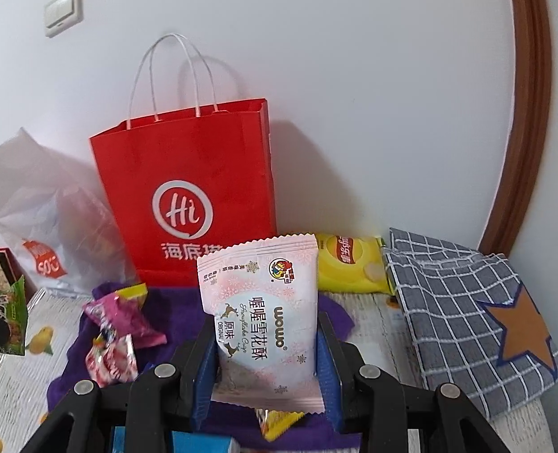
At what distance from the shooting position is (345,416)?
0.060 metres

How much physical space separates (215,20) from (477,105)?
43.7 cm

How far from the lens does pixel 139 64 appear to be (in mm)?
334

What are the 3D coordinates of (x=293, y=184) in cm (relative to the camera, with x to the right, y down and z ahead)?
(2.3, -6.9, 44.4)

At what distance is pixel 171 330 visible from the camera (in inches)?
13.78

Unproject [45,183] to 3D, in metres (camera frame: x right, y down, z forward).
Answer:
(-0.339, -0.072, 0.293)

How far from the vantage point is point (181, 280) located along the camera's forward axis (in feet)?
1.299

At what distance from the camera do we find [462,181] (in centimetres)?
42.7

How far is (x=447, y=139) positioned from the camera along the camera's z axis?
390mm

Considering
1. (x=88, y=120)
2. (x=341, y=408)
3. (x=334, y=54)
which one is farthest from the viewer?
(x=88, y=120)

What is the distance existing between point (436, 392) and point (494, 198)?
0.557 m

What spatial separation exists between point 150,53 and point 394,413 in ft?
1.544

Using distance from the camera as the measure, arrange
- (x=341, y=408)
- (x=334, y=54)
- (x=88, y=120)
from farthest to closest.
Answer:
(x=88, y=120), (x=334, y=54), (x=341, y=408)

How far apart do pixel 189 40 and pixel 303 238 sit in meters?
0.373

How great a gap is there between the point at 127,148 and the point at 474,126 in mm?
536

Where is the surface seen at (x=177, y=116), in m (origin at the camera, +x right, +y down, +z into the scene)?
(-0.143, -0.160, 0.355)

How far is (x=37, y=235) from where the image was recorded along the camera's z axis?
0.299m

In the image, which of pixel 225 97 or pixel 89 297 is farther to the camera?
pixel 89 297

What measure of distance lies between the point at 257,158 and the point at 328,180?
0.184 m

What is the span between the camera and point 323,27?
0.314 meters

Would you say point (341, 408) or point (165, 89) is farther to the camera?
point (165, 89)

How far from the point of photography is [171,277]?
398mm
